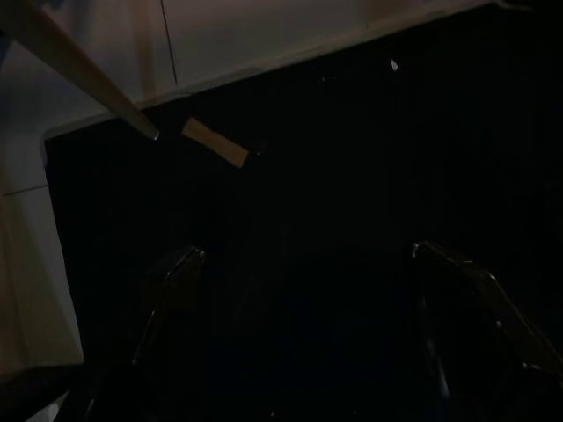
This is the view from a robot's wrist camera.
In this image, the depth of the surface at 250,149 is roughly 69.5 centimetres.
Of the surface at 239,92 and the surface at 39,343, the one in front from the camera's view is the surface at 239,92.
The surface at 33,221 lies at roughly 81.8 centimetres from the camera.
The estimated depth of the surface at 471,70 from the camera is 59.6 centimetres.
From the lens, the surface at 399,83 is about 62.7 centimetres away.
